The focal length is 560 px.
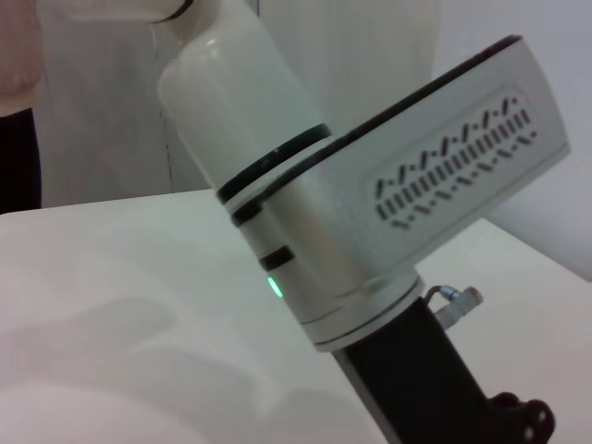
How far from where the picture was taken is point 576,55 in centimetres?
60.1

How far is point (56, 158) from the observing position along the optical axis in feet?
4.894

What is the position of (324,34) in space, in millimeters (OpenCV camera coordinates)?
(47, -400, 1191)

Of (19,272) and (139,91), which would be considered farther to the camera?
(139,91)

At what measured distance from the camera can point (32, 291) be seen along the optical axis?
537 millimetres

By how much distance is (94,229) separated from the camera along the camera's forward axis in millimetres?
660

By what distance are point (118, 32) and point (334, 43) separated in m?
0.561

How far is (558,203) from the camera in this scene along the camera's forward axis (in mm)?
649

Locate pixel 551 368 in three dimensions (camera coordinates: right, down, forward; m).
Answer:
(0.201, 0.117, 0.455)

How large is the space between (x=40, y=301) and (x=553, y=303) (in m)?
0.484

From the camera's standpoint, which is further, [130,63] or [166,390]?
[130,63]

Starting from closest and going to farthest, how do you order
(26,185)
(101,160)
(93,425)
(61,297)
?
(93,425), (61,297), (26,185), (101,160)

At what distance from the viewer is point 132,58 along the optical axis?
1397mm

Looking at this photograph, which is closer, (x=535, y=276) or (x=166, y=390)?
(x=166, y=390)

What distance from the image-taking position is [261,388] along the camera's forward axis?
0.425 meters

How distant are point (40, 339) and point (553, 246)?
0.552 m

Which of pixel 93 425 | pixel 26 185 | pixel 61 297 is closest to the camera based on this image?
pixel 93 425

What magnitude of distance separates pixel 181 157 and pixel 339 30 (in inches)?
23.62

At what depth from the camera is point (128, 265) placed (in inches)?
23.10

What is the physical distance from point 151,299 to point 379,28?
68.5 centimetres

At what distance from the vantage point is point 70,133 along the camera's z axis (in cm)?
146.6

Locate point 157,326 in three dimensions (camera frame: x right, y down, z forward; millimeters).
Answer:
(-127, 90, 494)

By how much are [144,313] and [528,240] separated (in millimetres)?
468
